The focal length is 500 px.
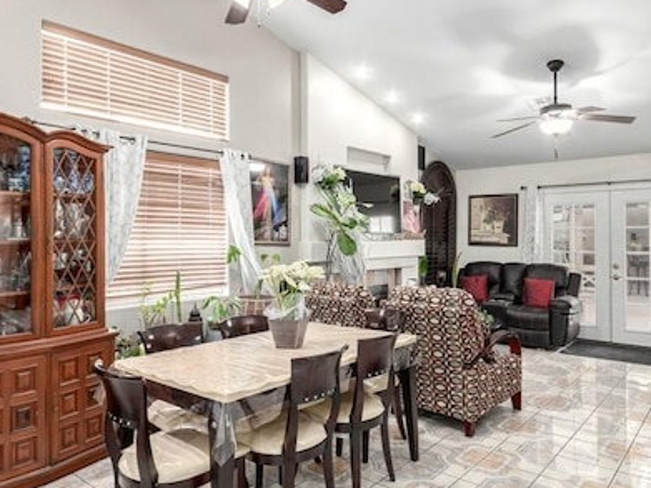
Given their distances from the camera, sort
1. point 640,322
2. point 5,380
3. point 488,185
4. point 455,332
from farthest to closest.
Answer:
point 488,185
point 640,322
point 455,332
point 5,380

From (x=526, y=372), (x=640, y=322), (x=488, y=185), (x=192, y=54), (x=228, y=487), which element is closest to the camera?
(x=228, y=487)

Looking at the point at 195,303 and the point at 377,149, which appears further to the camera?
the point at 377,149

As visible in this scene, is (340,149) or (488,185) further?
(488,185)

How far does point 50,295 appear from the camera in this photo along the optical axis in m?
3.09

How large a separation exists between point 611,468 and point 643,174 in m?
4.68

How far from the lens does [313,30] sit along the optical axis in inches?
192

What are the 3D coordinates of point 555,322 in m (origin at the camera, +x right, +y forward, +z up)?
(2.95, 6.33, -1.00)

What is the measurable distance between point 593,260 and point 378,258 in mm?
3228

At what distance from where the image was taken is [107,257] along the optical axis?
378 cm

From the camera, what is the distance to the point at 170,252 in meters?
4.34

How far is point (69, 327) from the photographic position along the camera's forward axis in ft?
10.5

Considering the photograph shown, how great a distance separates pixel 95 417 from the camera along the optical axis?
3.31 meters

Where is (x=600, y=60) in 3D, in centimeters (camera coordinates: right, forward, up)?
(242, 431, 161)

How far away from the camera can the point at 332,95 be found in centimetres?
562

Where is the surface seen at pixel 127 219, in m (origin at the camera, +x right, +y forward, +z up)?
(-1.52, 3.86, 0.19)

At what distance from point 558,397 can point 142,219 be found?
3994 mm

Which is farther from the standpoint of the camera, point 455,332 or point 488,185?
point 488,185

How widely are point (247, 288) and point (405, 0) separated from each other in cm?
288

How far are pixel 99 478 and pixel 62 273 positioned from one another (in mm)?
1291

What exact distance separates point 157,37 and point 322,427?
3.38 meters

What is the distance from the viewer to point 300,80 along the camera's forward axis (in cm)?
533

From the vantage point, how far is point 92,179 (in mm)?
3380
